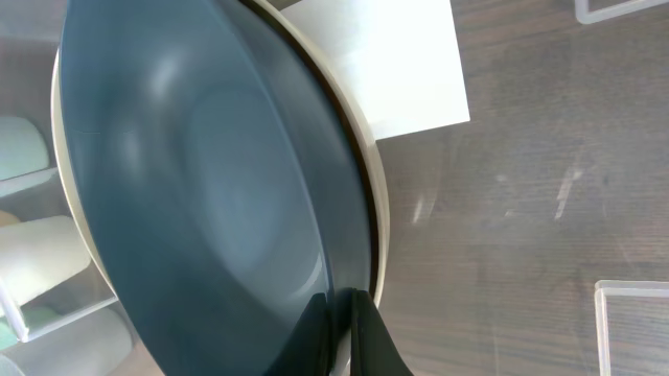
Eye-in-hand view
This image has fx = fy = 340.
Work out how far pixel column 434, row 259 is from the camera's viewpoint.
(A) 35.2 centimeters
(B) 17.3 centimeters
(B)
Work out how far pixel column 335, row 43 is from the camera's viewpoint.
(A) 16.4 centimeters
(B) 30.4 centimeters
(A)
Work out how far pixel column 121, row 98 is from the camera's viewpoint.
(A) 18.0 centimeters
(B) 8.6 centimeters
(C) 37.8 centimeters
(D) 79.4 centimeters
(A)
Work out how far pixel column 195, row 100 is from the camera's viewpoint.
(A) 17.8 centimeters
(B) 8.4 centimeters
(A)
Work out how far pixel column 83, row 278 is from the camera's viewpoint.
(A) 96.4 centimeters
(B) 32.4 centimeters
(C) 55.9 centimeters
(B)
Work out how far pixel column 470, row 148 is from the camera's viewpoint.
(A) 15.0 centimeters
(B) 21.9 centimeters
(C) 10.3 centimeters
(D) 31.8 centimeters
(A)
